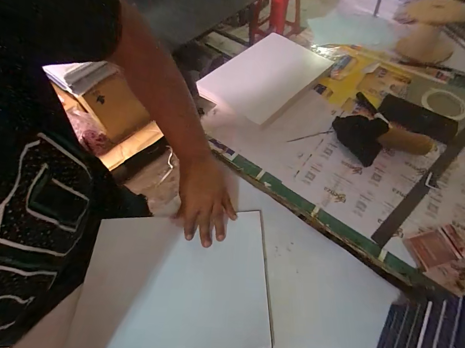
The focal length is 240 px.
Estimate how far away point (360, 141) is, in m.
0.497
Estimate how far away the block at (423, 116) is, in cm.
55.7
